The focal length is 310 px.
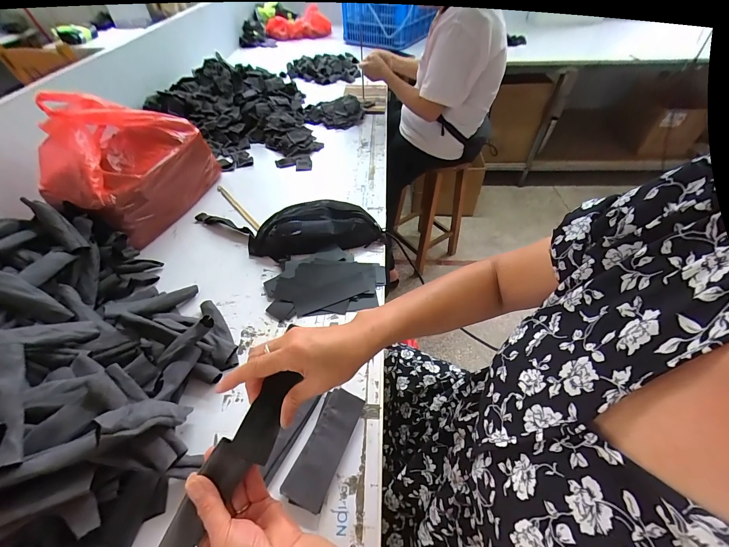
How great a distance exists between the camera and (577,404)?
217mm

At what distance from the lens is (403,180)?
53.53 inches

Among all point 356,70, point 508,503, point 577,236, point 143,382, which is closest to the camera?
point 508,503

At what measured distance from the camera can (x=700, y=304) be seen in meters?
0.175

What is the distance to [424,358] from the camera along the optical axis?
64.0 centimetres

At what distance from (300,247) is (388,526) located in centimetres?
52.8

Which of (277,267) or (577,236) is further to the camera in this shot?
(277,267)

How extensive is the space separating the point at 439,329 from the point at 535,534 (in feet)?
0.726

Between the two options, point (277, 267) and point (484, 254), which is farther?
point (484, 254)

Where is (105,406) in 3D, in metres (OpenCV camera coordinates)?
(-0.324, 0.166, 0.391)

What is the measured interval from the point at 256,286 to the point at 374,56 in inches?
34.93

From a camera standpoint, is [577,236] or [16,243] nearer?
[577,236]

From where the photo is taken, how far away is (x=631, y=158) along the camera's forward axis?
205.3 cm

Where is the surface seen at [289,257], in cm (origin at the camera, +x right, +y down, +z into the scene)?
(-16.8, -3.5, 69.7)

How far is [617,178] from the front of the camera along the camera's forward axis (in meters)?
2.090

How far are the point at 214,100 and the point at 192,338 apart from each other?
92.8cm

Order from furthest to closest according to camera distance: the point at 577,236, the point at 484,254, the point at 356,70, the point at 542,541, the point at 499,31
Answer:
the point at 484,254 → the point at 356,70 → the point at 499,31 → the point at 577,236 → the point at 542,541

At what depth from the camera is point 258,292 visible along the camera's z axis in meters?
0.648

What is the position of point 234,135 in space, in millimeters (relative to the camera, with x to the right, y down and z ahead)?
(-438, -465, 1052)

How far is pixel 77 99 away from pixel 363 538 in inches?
37.62

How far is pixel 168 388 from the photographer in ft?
1.508

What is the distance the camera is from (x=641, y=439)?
0.569 feet

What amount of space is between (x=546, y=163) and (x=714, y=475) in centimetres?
228.8
